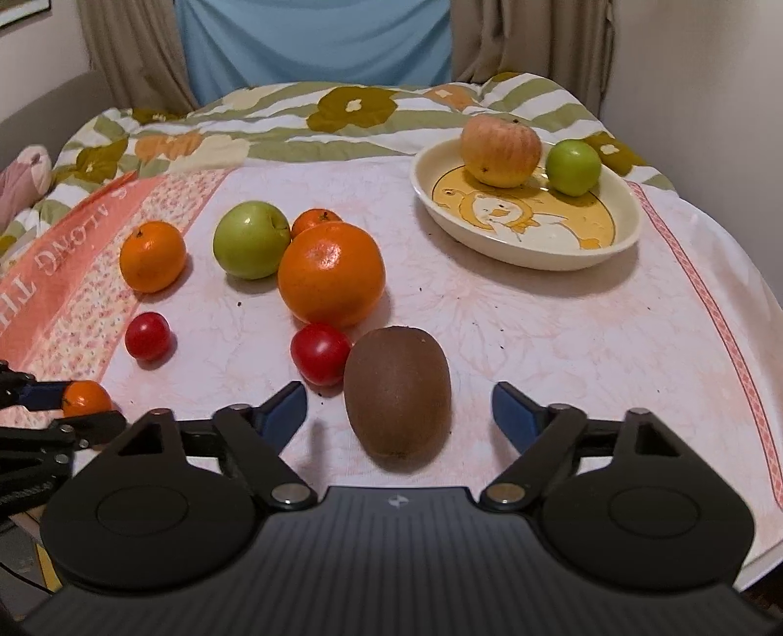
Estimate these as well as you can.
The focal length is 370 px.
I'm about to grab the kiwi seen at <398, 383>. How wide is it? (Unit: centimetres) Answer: 4.6 centimetres.
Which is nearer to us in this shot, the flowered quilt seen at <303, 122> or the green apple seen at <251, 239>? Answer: The green apple.
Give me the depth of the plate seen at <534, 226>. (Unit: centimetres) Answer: 27.1 centimetres.
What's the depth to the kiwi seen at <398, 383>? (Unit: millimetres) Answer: 140 millimetres.
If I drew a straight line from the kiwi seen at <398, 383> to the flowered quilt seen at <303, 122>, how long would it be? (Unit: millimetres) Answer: 954 millimetres.
